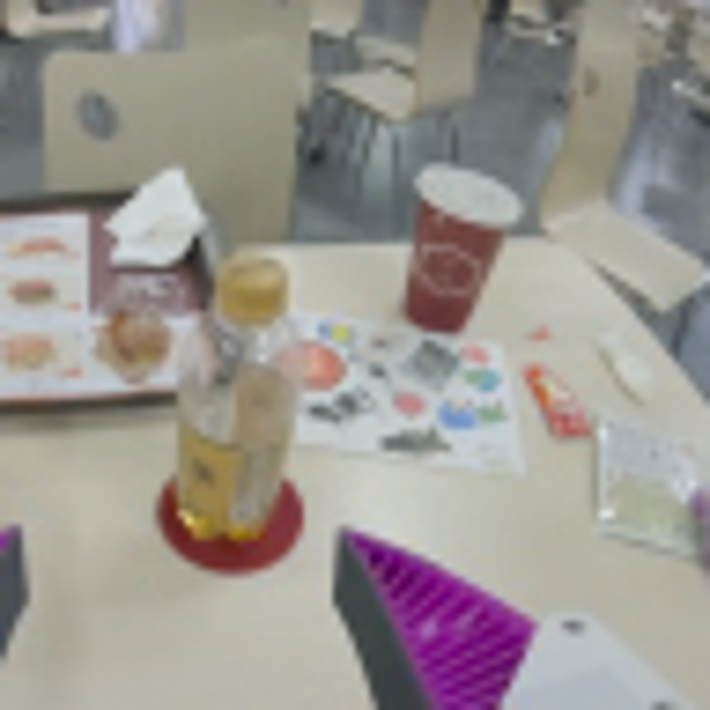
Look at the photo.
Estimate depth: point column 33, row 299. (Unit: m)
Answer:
Roughly 0.49 m
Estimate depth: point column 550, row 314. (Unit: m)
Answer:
Roughly 0.64 m
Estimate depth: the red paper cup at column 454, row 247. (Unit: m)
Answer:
Roughly 0.51 m
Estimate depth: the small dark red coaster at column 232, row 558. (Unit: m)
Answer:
Roughly 0.37 m
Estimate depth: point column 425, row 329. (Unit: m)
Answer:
Roughly 0.57 m
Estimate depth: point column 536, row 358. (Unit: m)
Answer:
Roughly 0.58 m
